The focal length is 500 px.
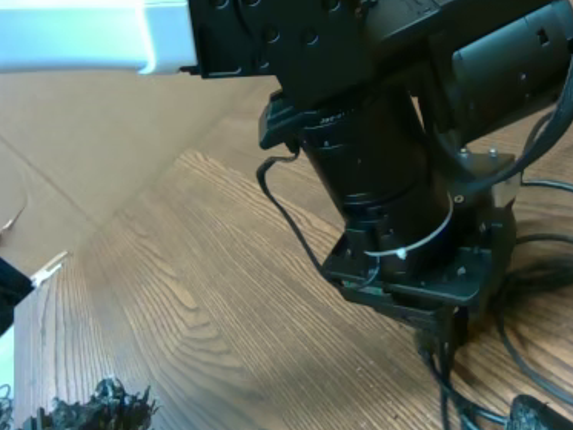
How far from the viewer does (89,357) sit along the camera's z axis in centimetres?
63.3

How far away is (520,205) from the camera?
1.284 ft

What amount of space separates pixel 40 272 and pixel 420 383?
0.810m

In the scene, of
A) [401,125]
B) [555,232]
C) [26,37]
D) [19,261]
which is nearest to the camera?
[26,37]

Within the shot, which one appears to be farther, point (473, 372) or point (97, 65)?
point (473, 372)

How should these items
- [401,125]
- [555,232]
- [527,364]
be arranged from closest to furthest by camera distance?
[401,125] < [527,364] < [555,232]

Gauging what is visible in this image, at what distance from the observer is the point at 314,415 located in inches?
14.47

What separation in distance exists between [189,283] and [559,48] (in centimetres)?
50.3

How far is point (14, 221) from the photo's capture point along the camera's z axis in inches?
35.35

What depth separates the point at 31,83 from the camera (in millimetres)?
851

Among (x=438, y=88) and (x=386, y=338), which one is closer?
(x=438, y=88)

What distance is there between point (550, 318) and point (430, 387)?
0.091m

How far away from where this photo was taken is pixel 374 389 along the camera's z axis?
1.153ft

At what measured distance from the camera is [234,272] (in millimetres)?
574

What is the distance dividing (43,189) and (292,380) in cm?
67.6

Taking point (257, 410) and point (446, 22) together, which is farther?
point (257, 410)

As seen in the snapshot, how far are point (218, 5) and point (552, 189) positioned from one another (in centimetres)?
31.6

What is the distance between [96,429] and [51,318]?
2.618 feet

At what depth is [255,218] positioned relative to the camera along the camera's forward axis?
633mm

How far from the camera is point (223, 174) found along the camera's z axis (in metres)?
0.794

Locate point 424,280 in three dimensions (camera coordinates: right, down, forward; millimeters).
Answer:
(74, 35, 259)

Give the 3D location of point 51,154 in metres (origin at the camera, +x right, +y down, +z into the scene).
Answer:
(-0.399, -0.103, 0.890)

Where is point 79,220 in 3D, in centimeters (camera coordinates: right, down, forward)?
(-37.4, 1.1, 94.0)
